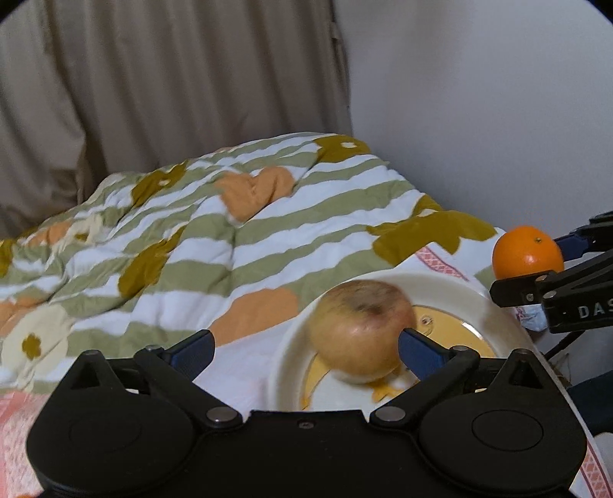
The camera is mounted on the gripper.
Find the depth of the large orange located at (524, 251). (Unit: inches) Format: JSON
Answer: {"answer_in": 5.8}
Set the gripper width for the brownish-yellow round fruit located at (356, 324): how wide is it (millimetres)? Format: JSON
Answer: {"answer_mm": 67}
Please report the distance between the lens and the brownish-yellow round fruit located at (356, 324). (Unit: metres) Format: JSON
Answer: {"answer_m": 0.167}
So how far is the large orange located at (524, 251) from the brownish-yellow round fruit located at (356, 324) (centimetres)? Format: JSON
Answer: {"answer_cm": 12.3}
